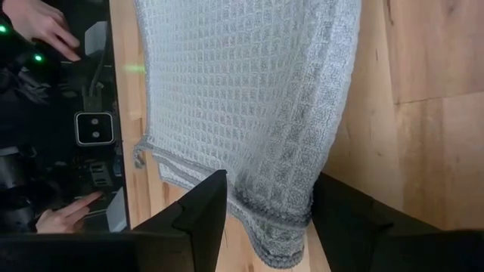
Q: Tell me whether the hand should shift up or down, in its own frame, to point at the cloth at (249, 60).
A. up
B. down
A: A
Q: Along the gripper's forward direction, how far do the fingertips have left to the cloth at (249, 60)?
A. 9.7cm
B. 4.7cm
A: B
